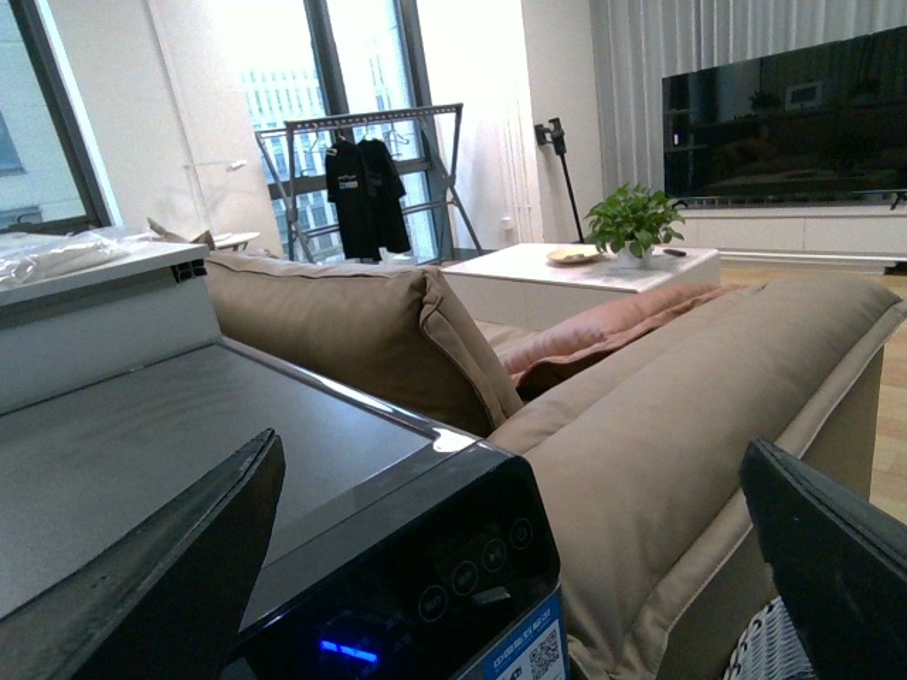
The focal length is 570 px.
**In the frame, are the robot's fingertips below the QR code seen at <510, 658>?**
No.

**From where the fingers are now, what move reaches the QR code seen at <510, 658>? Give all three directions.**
Right: 2.5 centimeters, then down: 26.2 centimeters, then forward: 12.0 centimeters.

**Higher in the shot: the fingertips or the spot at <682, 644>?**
The fingertips.

